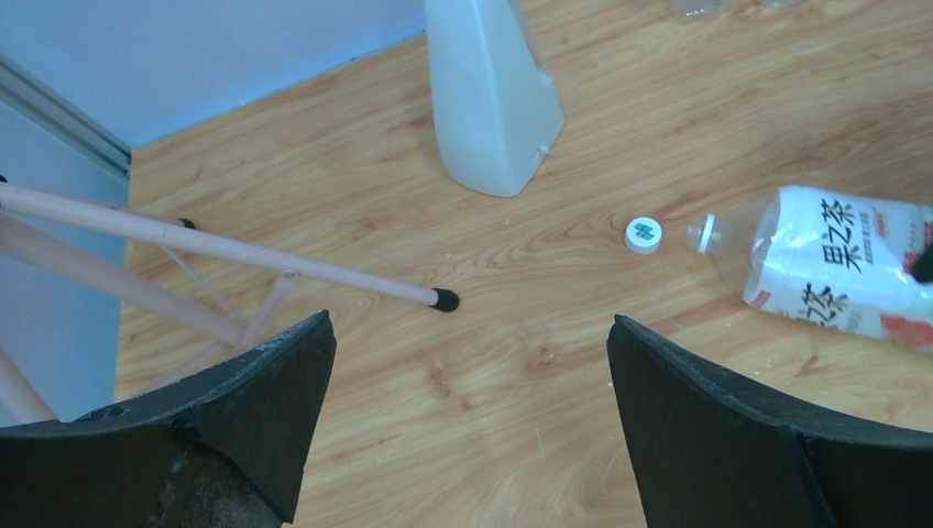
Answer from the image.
> quick one: does the white cap located at (643, 231) move right or left to get to the white tapered block located at (494, 94)?
left
> To bring the white cap located at (643, 231) over to the white tapered block located at (494, 94), does the robot need to move it down or up in the image?
up
> Picture the gripper moving 200 millimeters forward the way it points: would its fingertips end up past the white tapered block located at (494, 94)?
no
